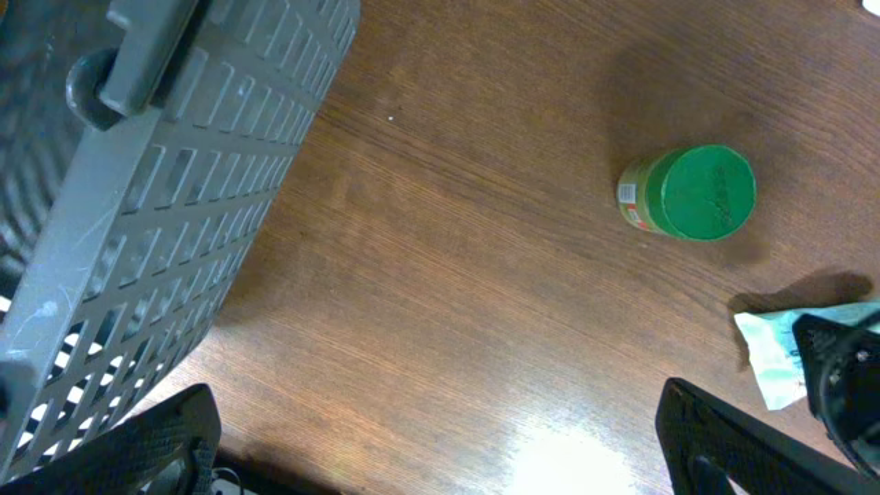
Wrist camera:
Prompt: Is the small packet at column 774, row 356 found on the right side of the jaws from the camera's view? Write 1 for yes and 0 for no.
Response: 1

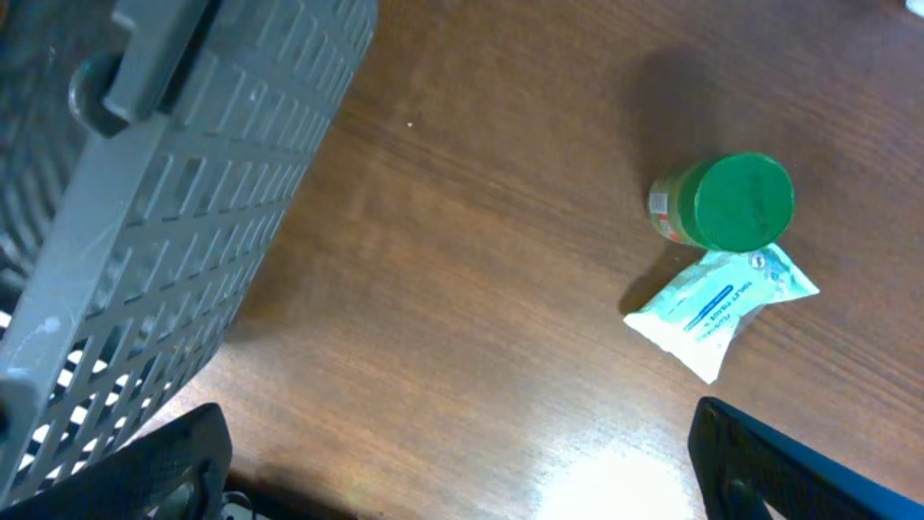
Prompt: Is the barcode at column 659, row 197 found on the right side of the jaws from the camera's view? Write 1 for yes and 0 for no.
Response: 1

